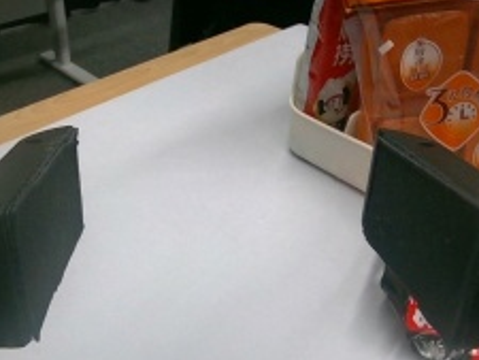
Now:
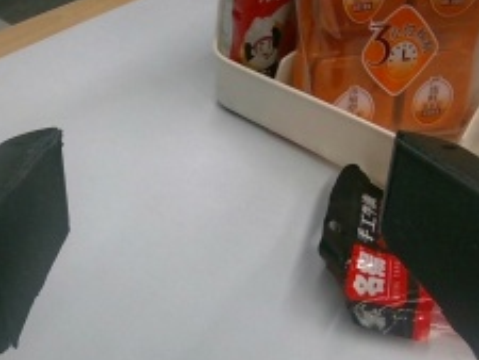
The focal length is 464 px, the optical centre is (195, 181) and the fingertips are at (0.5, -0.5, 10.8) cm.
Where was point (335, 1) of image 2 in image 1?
[393, 73]
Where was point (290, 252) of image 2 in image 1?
[356, 285]
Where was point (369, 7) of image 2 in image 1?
[425, 76]
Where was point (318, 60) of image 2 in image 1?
[380, 121]
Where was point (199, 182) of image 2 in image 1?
[272, 218]
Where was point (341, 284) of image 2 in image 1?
[402, 316]
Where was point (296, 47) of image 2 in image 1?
[360, 109]
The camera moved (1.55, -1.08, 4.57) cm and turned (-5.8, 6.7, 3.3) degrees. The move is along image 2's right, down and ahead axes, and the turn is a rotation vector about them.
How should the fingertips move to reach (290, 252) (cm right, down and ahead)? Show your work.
Match in image 1: (356, 285)
Lens distortion: small
With the camera's turn undone = (356, 285) rotated by (5.8, -6.7, -3.3) degrees = (299, 227)
Shift in y = 227 - 252 = -25 px
Pixels from centre = 227 - 181 = 46 px
Depth = (focal length × move down - pixels from centre × move ahead) / shift = (464 × (-1.08) - 46 × 4.57) / (-25) = (-501.12 - 210.22) / (-25) = -711.34 / (-25) = 28.5 cm
Right of the camera = (x - centre x) × depth / focal length = (290 - 195) × 28.5 / 464 = 5.8 cm
Down from the camera = (y - centre y) × depth / focal length = (252 - 181) × 28.5 / 464 = 4.4 cm
Offset = (right, down, depth) - fingertips = (5.8, 4.4, 28.5) - (0.5, -0.5, 10.8) = (5.3, 4.9, 17.7) cm
Between the fingers? no
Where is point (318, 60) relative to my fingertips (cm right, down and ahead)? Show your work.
Match in image 1: (380, 121)
Lens distortion: small
With the camera's turn undone = (380, 121) rotated by (5.8, -6.7, -3.3) degrees = (318, 67)
Shift in y = 67 - 60 = 7 px, too small to triangulate
Depth ≈ 31.7 cm
Right of the camera = (x - centre x) × depth / focal length = (318 - 195) × 31.7 / 464 = 8.4 cm
Down from the camera = (y - centre y) × depth / focal length = (60 - 181) × 31.7 / 464 = -8.3 cm
Offset = (right, down, depth) - fingertips = (8.4, -8.3, 31.7) - (0.5, -0.5, 10.8) = (7.9, -7.8, 20.9) cm
Between the fingers? no
